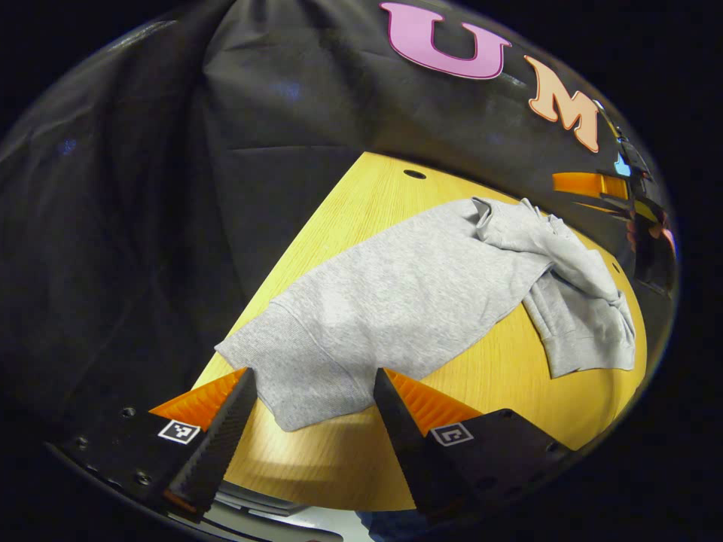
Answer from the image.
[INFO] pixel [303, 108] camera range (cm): 44.0
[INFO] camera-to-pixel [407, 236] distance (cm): 28.4
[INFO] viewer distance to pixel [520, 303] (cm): 23.9
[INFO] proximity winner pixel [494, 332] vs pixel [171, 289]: pixel [494, 332]
